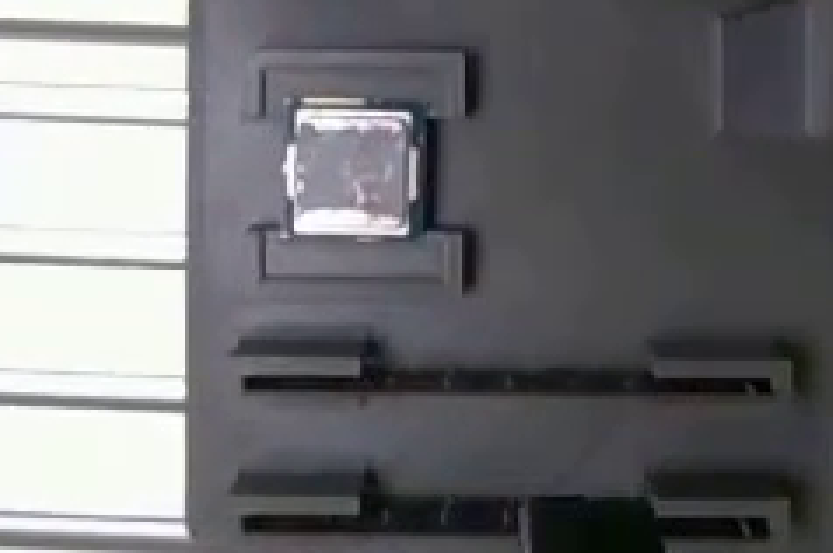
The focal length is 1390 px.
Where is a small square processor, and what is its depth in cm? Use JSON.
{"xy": [355, 169], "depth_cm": 35.9}
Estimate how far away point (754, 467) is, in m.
0.372
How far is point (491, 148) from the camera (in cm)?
37.0
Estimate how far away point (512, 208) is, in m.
0.371
